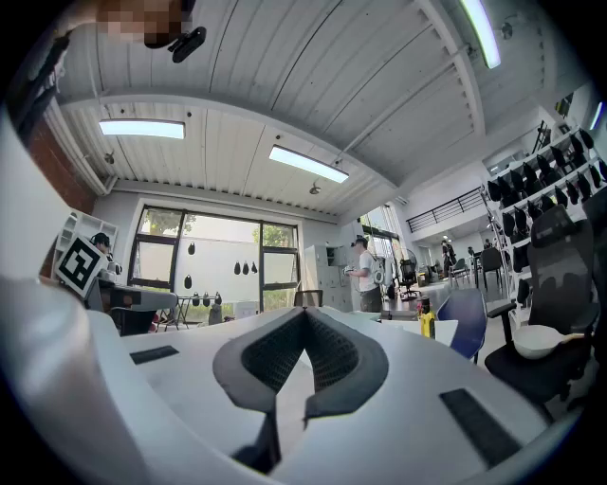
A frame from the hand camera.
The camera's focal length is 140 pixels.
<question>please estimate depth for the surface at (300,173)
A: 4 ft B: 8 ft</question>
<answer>B</answer>
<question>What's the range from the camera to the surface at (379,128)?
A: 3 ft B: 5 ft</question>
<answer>B</answer>
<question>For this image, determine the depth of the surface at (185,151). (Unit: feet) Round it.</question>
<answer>5 ft</answer>
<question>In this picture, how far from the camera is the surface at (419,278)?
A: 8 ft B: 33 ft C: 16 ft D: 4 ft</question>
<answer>C</answer>
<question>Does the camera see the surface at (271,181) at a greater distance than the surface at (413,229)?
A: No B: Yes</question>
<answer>A</answer>
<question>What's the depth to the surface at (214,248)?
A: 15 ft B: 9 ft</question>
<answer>B</answer>
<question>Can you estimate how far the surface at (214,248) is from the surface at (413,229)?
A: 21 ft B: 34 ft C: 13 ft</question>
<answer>A</answer>
